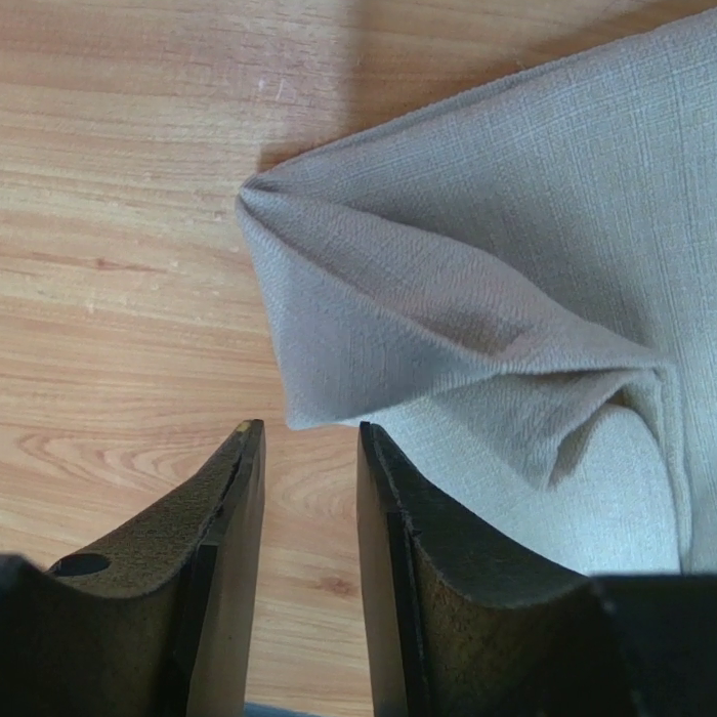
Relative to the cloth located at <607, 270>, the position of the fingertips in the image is lower.
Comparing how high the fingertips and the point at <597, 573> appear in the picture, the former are higher.
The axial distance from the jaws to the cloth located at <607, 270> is 4.2 centimetres.
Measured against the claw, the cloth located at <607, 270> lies right.
